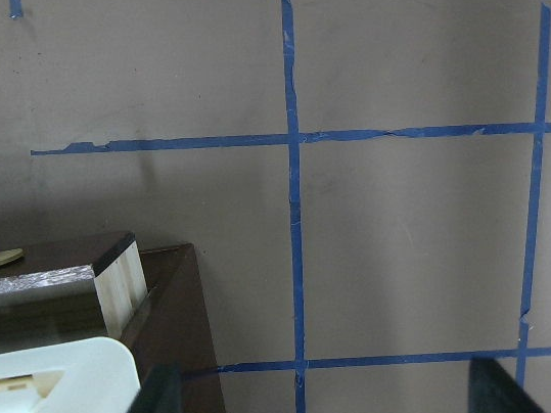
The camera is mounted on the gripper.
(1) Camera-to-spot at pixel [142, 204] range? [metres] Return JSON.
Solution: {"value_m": 0.469}
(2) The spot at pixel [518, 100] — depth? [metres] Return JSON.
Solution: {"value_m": 0.446}
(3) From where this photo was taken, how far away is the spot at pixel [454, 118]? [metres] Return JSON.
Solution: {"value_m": 0.450}
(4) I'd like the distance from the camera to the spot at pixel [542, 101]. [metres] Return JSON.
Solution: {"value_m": 0.446}
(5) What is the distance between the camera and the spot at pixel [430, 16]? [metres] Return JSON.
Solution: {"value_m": 0.430}
